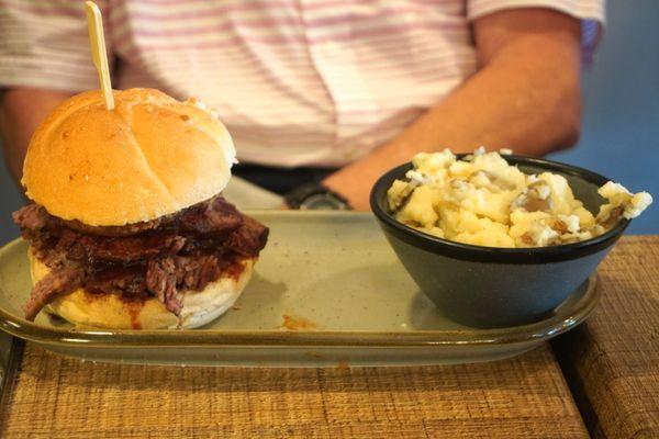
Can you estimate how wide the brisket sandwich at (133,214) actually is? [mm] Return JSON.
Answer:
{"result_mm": 110}
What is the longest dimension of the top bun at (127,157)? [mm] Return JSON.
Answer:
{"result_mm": 101}
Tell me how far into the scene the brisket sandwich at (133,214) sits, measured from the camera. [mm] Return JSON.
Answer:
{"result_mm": 490}
